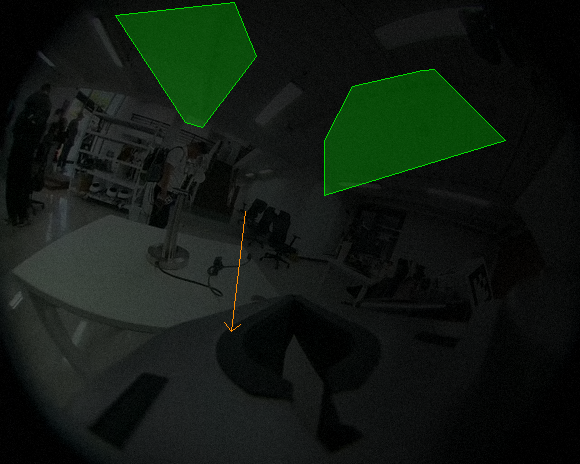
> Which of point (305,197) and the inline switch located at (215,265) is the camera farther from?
point (305,197)
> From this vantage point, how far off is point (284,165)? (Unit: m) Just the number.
4.63
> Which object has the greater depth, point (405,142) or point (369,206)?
point (369,206)
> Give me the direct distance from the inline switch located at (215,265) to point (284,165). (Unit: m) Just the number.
4.84
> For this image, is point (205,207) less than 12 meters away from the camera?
Yes
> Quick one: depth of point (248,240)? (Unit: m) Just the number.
3.73
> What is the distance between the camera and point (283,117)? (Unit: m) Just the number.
2.21
